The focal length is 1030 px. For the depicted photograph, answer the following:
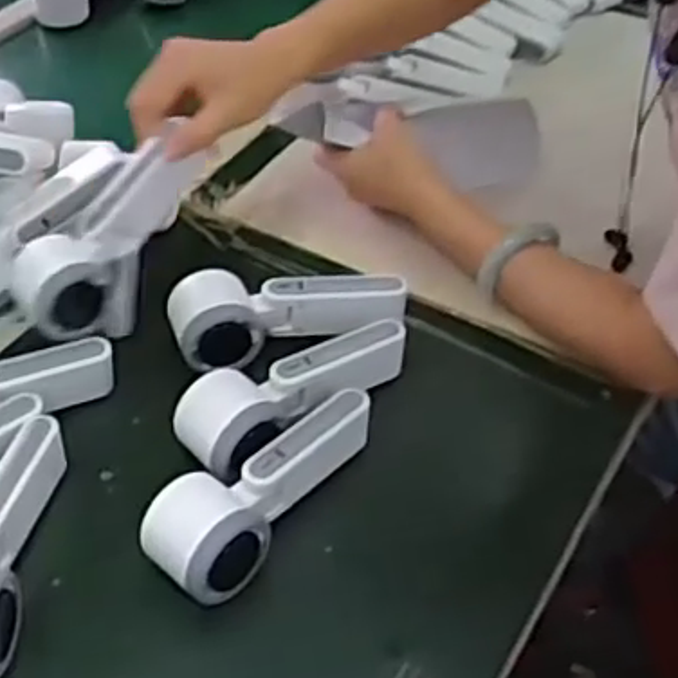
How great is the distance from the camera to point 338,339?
2.231 feet

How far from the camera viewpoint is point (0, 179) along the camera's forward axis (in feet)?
2.603

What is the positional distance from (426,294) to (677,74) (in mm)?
239

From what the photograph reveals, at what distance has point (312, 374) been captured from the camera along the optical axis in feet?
2.202

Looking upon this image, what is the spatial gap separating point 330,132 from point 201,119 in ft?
0.579

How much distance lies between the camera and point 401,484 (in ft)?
2.159

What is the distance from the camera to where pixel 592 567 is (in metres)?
1.299

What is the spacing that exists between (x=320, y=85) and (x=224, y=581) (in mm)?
515

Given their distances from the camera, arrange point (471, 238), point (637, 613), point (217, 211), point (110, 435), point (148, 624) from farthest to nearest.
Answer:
1. point (637, 613)
2. point (217, 211)
3. point (471, 238)
4. point (110, 435)
5. point (148, 624)

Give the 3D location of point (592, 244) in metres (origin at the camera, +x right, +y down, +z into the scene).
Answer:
(0.205, -0.077, 0.842)

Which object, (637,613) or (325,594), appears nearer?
(325,594)

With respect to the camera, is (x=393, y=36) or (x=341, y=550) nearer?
(x=341, y=550)

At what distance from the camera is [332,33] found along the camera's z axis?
0.722 metres

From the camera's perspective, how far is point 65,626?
0.582 meters

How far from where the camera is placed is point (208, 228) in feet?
2.706

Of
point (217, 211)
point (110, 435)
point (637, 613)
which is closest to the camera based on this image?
point (110, 435)

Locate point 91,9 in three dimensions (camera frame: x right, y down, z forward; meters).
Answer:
(-0.268, -0.356, 1.087)

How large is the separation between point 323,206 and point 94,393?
0.264 meters

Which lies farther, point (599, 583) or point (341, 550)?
point (599, 583)

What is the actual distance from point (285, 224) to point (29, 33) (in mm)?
464

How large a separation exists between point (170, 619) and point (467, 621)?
0.554 feet

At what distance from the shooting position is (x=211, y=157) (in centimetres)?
89.9

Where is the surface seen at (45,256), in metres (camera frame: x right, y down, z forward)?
(-0.198, -0.055, 0.681)
